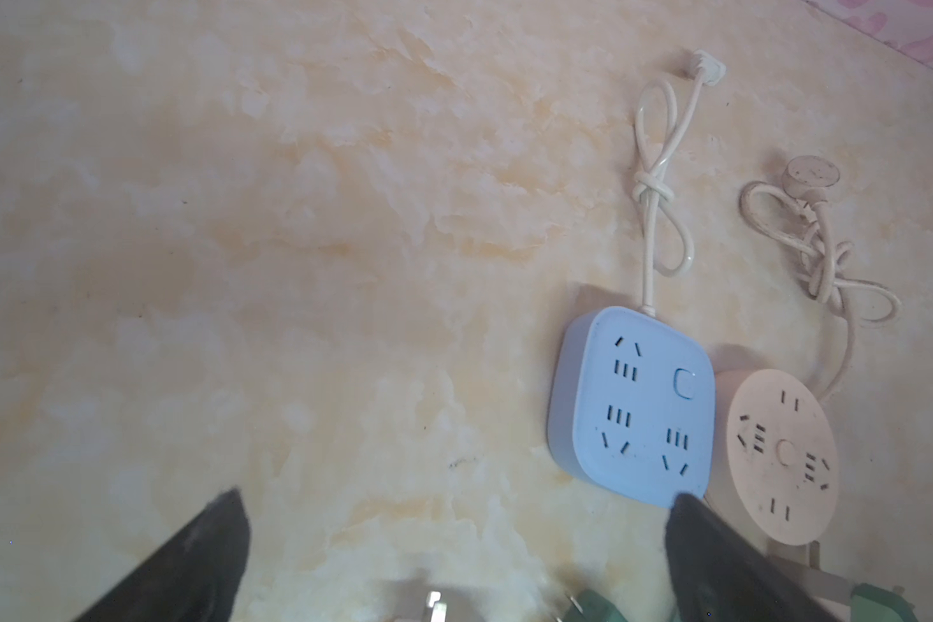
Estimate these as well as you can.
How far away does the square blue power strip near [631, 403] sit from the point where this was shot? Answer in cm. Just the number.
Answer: 24.6
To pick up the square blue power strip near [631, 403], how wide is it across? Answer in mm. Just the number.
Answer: 104
